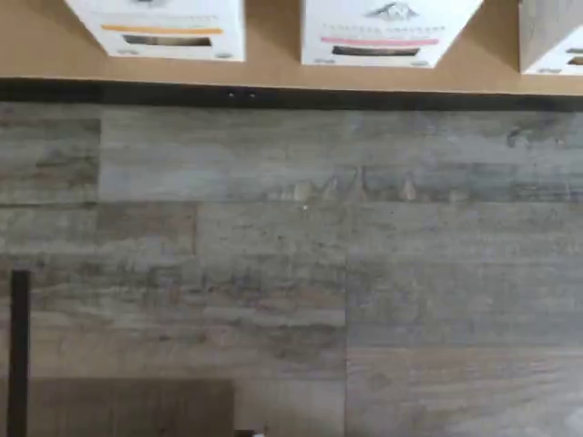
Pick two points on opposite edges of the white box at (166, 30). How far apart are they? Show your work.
Actual size ≈ 12.0 cm
Edges: (89, 30), (243, 30)
Apparent size = 243 - 89 = 154 px
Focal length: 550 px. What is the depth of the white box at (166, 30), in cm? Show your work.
Distance from the camera = focal length × actual size / apparent size = 550 × 12.0 / 154 = 42.9 cm
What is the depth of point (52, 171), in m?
0.551
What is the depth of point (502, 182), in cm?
56.0
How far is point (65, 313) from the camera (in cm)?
54.0
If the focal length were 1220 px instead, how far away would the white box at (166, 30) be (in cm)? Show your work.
Distance from the camera = focal length × actual size / apparent size = 1220 × 12.0 / 154 = 95.1 cm
